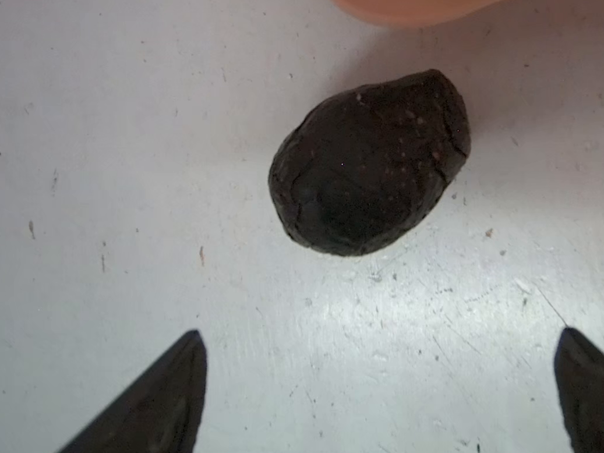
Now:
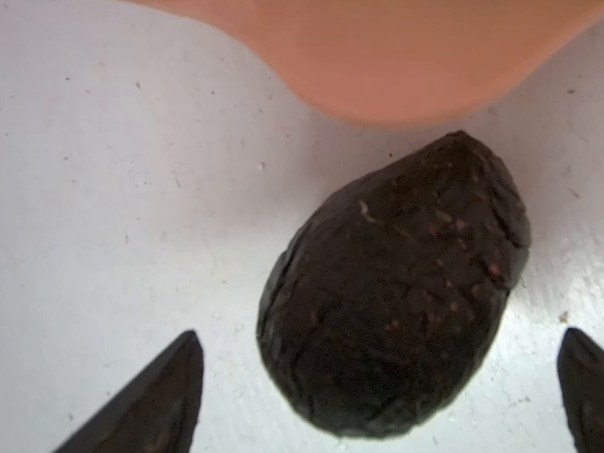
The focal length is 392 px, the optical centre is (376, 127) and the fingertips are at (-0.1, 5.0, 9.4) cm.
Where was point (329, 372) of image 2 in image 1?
[315, 190]
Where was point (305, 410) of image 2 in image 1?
[293, 218]
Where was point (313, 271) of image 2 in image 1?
[318, 126]
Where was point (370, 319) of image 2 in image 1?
[347, 161]
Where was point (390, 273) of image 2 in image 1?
[367, 136]
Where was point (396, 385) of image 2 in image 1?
[356, 207]
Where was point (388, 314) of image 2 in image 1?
[360, 160]
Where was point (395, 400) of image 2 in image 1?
[353, 217]
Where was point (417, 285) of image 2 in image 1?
[383, 149]
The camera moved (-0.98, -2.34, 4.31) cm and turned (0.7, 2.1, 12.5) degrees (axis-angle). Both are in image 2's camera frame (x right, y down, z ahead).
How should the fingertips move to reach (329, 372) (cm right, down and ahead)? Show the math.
In image 1: (315, 190)
Lens distortion: small
Corrected for the turn = (315, 190) rotated by (-0.7, -2.1, -12.5) degrees = (316, 209)
Shift in y = 209 - 372 = -163 px
Pixels from centre = 209 - 127 = 82 px
Depth = (focal length * move down - pixels from centre * move ahead) / shift = (392 * (-2.34) - 82 * 4.31) / (-163) = (-917.28 - 353.42) / (-163) = -1270.7 / (-163) = 7.8 cm
Right of the camera ~ -0.9 cm
Down from the camera ~ 4.6 cm
Offset = (right, down, depth) - fingertips = (-0.9, 4.6, 7.8) - (-0.1, 5.0, 9.4) = (-0.8, -0.4, -1.6) cm
If I closed now, would that point be between the fingertips? maybe
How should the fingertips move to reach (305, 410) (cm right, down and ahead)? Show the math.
In image 1: (293, 218)
Lens distortion: small
Corrected for the turn = (293, 218) rotated by (-0.7, -2.1, -12.5) degrees = (300, 241)
Shift in y = 241 - 410 = -169 px
Pixels from centre = 241 - 127 = 114 px
Depth = (focal length * move down - pixels from centre * move ahead) / shift = (392 * (-2.34) - 114 * 4.31) / (-169) = (-917.28 - 491.34) / (-169) = -1408.62 / (-169) = 8.3 cm
Right of the camera ~ -1.5 cm
Down from the camera ~ 5.6 cm
Offset = (right, down, depth) - fingertips = (-1.5, 5.6, 8.3) - (-0.1, 5.0, 9.4) = (-1.4, 0.6, -1.1) cm
If I closed now, would that point be between the fingertips? yes
